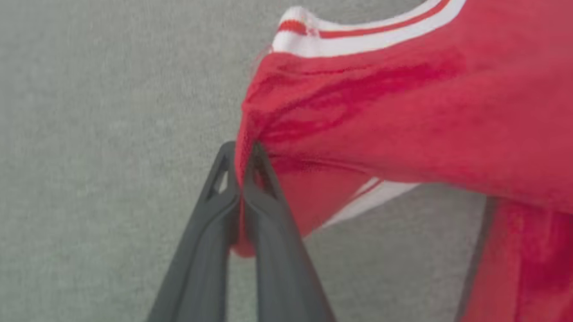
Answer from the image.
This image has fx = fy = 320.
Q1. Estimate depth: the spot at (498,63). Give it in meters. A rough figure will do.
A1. About 0.15 m.

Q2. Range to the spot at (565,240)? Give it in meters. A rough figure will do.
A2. About 0.14 m.

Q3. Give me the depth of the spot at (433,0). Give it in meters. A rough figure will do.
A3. About 0.18 m.

